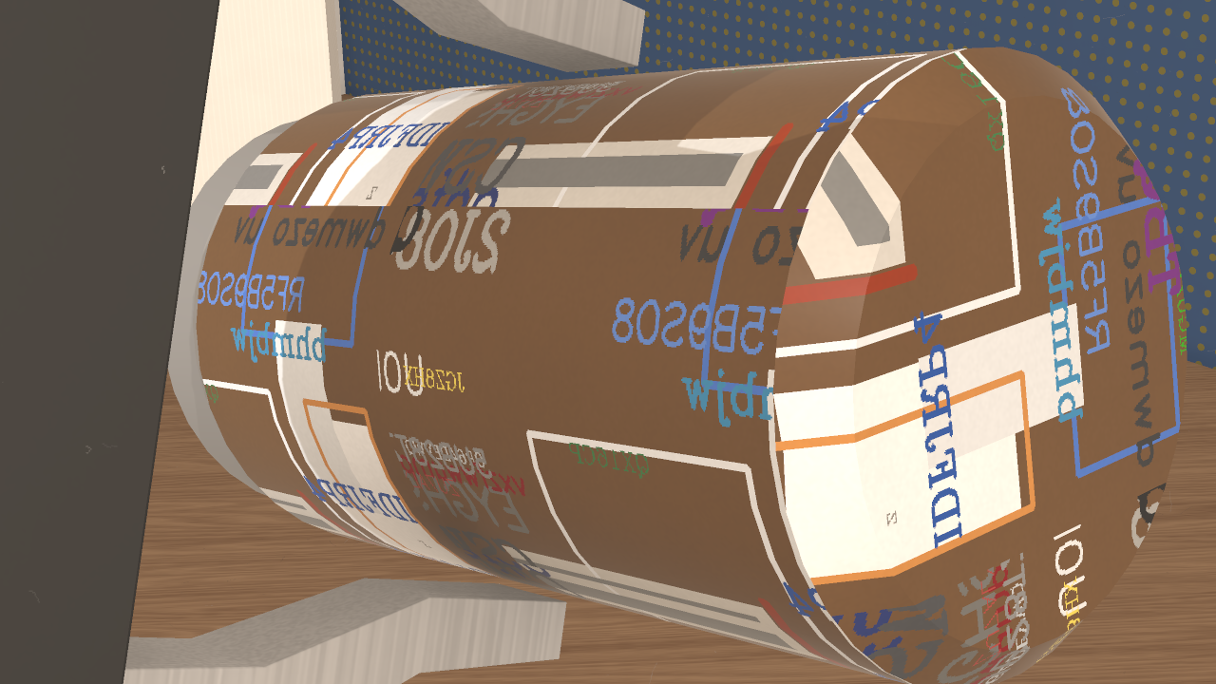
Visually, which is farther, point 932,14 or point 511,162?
point 932,14

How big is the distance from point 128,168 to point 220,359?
9.6cm

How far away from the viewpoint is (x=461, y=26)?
9.82 inches

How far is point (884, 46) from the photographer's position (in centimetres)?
280.1

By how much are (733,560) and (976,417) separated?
0.032 metres

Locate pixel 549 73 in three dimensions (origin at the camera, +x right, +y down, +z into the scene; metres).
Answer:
(-0.112, -0.513, 3.410)

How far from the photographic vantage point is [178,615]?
196.8 centimetres

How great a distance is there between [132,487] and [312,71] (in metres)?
2.788

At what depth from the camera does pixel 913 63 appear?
0.207 m

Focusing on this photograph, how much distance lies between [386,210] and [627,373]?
60mm

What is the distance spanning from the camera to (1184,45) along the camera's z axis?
2.426m

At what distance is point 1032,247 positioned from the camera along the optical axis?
0.210 metres

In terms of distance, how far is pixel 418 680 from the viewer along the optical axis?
184.6cm

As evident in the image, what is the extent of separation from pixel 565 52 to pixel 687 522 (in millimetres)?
80

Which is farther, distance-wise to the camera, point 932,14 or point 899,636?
point 932,14

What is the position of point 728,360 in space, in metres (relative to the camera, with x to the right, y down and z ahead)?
(0.013, 0.002, 0.196)

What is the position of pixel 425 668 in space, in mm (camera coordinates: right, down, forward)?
(-25, 44, 241)

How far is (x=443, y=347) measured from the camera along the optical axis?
0.775 feet

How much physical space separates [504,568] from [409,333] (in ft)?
0.127

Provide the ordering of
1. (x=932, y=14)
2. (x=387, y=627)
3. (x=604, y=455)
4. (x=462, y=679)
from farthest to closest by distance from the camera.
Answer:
(x=932, y=14), (x=462, y=679), (x=387, y=627), (x=604, y=455)

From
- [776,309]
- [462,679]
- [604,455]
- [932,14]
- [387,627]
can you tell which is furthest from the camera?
[932,14]

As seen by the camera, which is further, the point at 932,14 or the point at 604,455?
the point at 932,14

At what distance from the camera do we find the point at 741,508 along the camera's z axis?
0.199 metres
